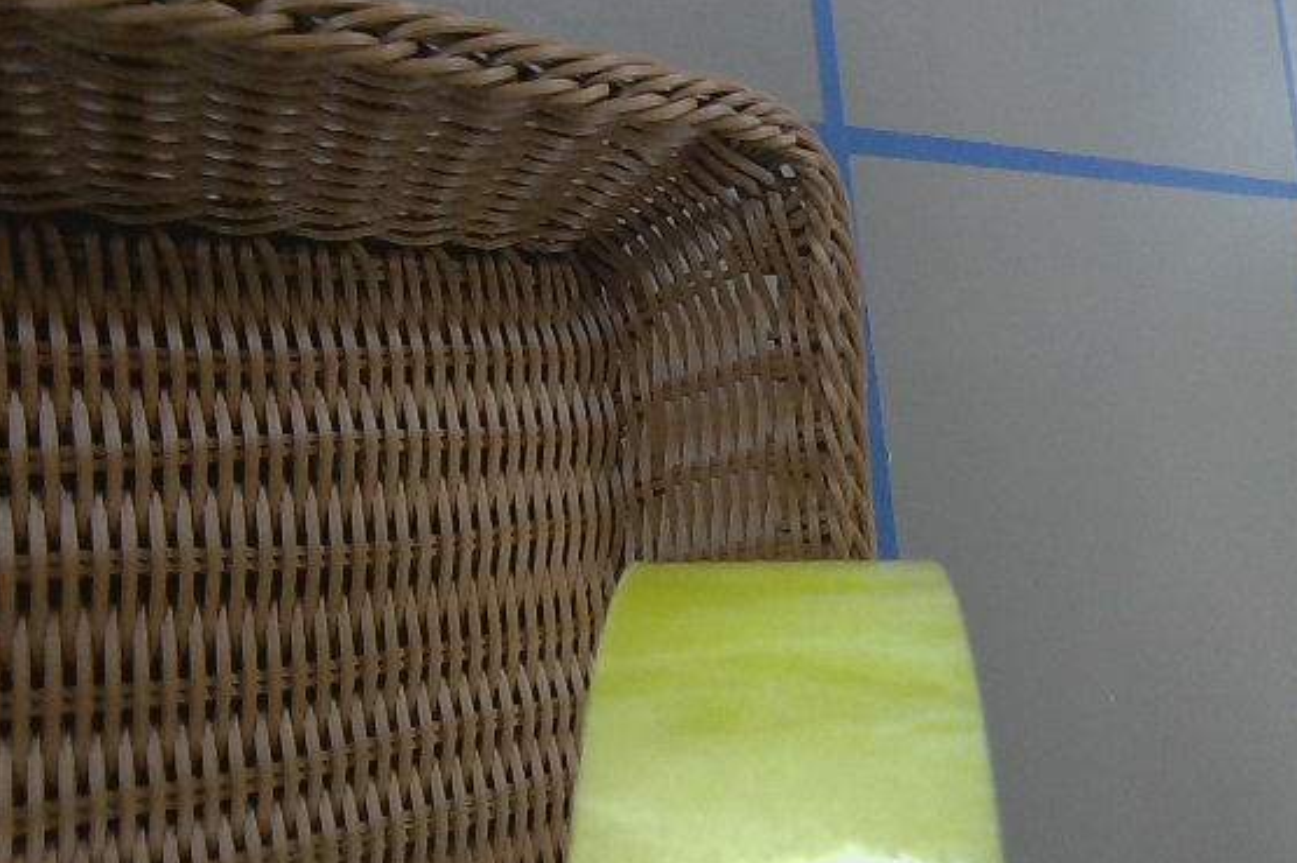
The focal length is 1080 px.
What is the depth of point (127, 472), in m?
0.22
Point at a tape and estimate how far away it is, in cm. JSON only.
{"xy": [784, 784], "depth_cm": 14.3}
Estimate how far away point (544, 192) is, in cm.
25.9
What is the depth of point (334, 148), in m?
0.22
